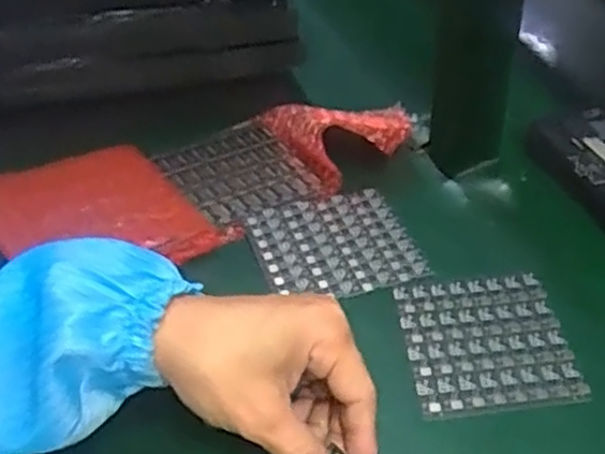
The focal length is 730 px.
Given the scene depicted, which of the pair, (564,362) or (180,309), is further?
(564,362)

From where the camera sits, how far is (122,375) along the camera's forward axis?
336 mm

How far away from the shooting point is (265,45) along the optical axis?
1.990ft

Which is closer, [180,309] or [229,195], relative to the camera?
[180,309]

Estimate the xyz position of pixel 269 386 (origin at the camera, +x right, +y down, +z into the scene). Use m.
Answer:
(-0.014, 0.070, 0.327)

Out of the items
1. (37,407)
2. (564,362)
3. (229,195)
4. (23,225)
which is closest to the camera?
(37,407)

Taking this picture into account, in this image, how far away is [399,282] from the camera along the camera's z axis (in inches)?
18.23

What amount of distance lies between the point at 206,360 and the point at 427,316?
0.16 m

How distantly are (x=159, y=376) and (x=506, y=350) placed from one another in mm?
195

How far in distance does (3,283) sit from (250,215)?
0.642 feet

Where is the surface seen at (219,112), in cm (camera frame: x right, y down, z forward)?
(-6.8, -9.6, 63.3)

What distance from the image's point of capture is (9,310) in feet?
1.13

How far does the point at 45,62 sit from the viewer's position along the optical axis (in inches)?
22.51

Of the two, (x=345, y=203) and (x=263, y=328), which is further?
(x=345, y=203)

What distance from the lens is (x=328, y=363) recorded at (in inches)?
12.88

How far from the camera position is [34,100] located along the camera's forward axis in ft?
1.90

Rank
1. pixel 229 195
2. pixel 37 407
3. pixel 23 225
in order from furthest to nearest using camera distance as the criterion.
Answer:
1. pixel 229 195
2. pixel 23 225
3. pixel 37 407

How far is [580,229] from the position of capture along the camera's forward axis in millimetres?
496

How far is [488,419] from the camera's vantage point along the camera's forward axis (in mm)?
380

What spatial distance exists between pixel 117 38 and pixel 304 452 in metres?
0.38

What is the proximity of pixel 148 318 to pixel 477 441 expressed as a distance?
176 millimetres

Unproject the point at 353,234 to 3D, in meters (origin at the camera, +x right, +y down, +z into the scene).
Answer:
(0.035, 0.005, 0.502)

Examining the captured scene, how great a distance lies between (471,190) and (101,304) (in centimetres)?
29.4
